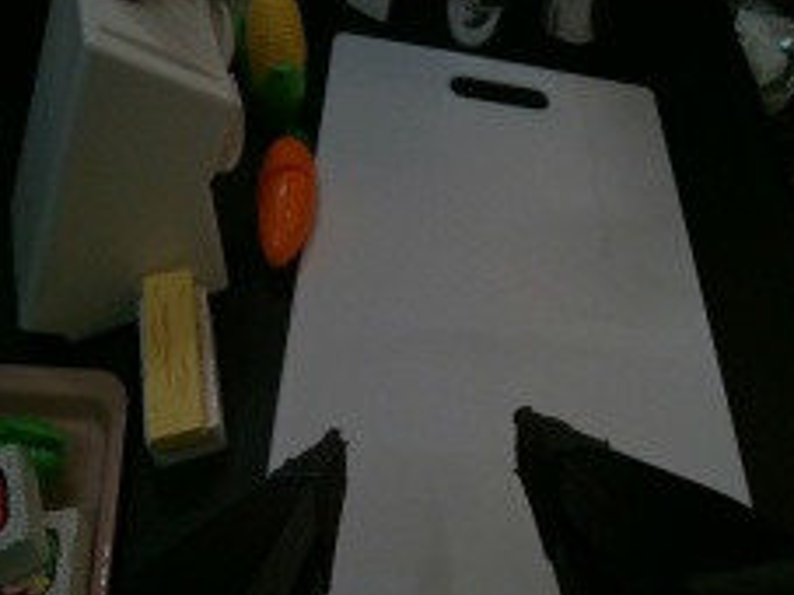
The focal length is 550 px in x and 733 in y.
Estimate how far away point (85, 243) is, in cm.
28.4
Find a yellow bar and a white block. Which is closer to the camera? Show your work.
Yellow bar: pixel (183, 362), depth: about 29.4 cm
White block: pixel (131, 99), depth: about 24.5 cm
Depths: 24.5 < 29.4
Answer: white block
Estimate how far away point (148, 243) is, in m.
0.30
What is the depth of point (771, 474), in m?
0.35
